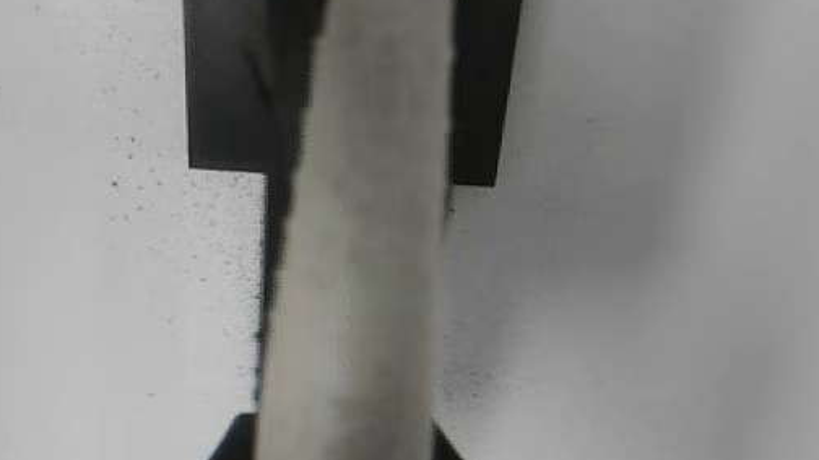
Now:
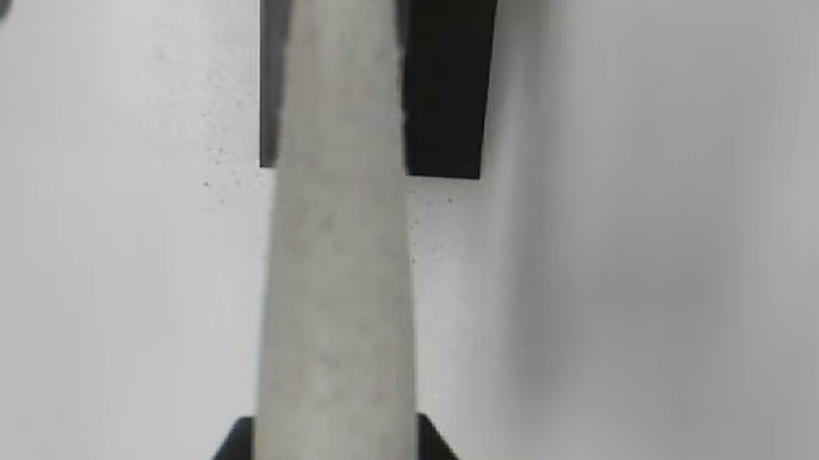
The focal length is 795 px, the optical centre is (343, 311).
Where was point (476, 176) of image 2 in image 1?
[492, 184]
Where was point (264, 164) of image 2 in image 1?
[194, 162]
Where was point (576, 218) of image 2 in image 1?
[610, 235]
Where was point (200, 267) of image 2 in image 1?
[113, 291]
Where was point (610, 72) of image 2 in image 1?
[675, 44]
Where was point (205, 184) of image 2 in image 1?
[114, 185]
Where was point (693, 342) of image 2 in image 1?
[740, 381]
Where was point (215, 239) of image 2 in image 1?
[131, 257]
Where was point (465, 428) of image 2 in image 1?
out of view
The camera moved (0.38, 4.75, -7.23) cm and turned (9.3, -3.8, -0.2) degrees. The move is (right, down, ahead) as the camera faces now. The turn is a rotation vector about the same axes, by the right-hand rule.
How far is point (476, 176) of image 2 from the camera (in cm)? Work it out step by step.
In image 1: (492, 184)
Lens distortion: small
Without the rotation = (492, 184) rotated by (-9.3, 3.8, 0.2) degrees = (545, 314)
Shift in y = 314 − 176 = 138 px
Pixels from centre = 314 − 311 = 3 px
Depth = (focal length × move down − pixels from centre × move ahead) ÷ shift = (795 × 4.75 − 3 × (-7.23)) ÷ 138 = (3776.25 − (-21.69)) ÷ 138 = 3797.94 ÷ 138 = 27.5 cm
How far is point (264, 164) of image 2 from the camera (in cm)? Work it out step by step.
In image 1: (194, 162)
Lens distortion: small
Without the rotation = (194, 162) rotated by (-9.3, 3.8, 0.2) degrees = (250, 293)
Shift in y = 293 − 164 = 129 px
Pixels from centre = 293 − 311 = -18 px
Depth = (focal length × move down − pixels from centre × move ahead) ÷ shift = (795 × 4.75 − (-18) × (-7.23)) ÷ 129 = (3776.25 − 130.14) ÷ 129 = 3646.11 ÷ 129 = 28.3 cm
